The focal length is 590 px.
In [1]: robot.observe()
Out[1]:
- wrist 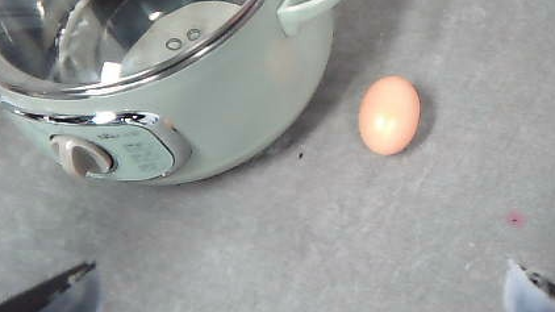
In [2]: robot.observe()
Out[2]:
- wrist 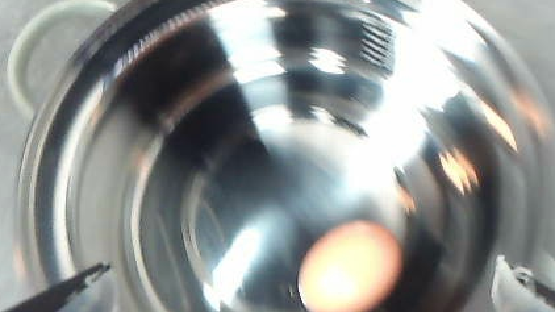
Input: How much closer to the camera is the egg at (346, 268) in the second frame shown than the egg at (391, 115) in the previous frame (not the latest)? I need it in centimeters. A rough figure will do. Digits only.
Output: 7
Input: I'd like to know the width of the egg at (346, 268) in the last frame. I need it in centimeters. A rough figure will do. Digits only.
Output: 7
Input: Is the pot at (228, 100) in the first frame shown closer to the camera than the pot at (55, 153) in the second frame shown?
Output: No.
